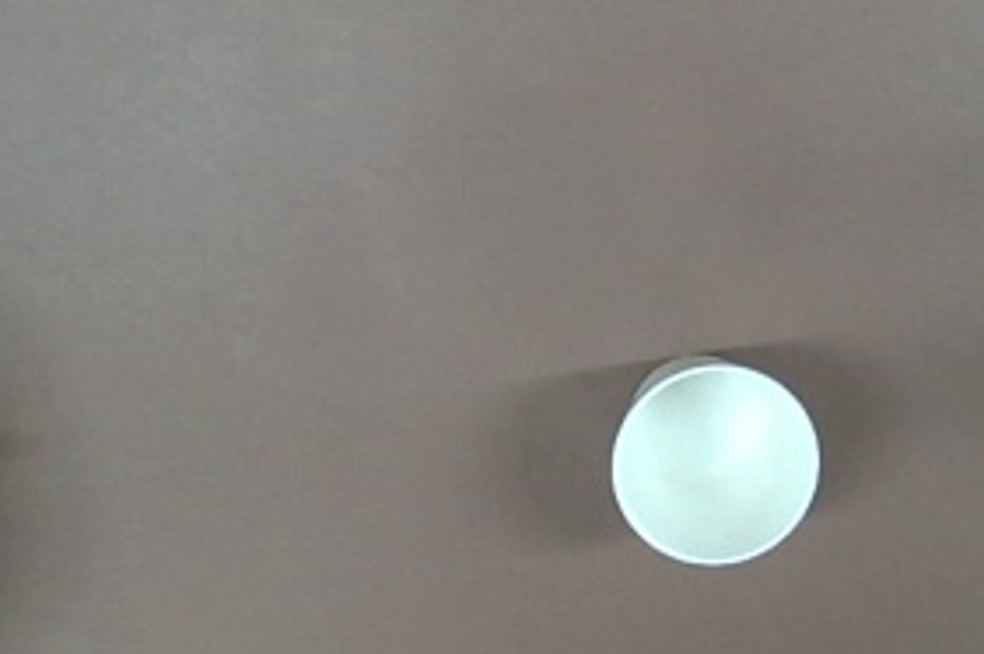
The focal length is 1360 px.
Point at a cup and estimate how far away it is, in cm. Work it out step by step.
Location: (719, 442)
Opposite edges: (716, 358), (716, 564)
Span in the image = 564 - 358 = 206 px
True span ~ 8.0 cm
Depth = focal length * true span / span in the image = 1360 * 8.0 / 206 = 52.8 cm
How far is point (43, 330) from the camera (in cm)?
58.6
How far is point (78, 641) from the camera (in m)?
0.604
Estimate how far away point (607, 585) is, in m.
0.600
